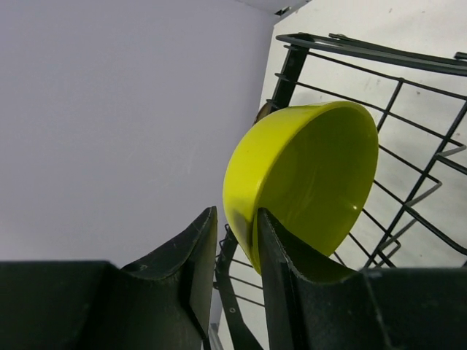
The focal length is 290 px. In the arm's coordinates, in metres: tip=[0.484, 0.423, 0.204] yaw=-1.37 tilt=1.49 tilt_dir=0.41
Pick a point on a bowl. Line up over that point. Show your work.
Bowl: pixel (313, 175)
Where the gripper would land: (236, 214)
Gap right in the picture ~ -0.029 m (measured parallel to the ground, though from here the point appears right of the landing spot)
Gap up in the picture ~ 0.051 m
Picture right, in the arm's axes = (cos(yaw), sin(yaw)) = (cos(-1.37), sin(-1.37)) = (0.199, -0.980)
Picture up, in the arm's axes = (-sin(yaw), cos(yaw)) = (0.980, 0.199)
Move = gap right * picture right + gap up * picture up = -0.029 * (0.199, -0.980) + 0.051 * (0.980, 0.199) = (0.044, 0.039) m
Target = tip + move = (0.484, 0.423) + (0.044, 0.039) = (0.528, 0.462) m
Distance to move = sqrt(0.044**2 + 0.039**2) = 0.059 m
Lined up before moving (within 0.02 m)? 0.059 >= 0.02, so no
